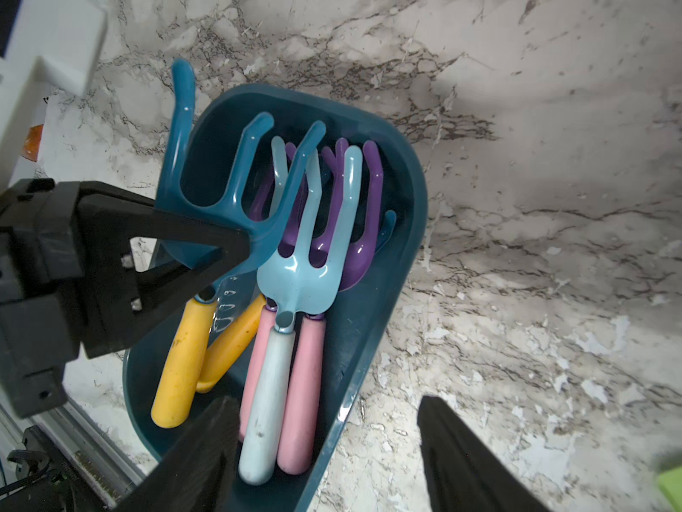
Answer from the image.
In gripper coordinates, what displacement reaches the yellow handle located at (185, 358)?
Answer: 8.4 centimeters left, 4.5 centimeters down, 6.8 centimeters forward.
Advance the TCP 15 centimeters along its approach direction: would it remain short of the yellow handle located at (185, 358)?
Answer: No.
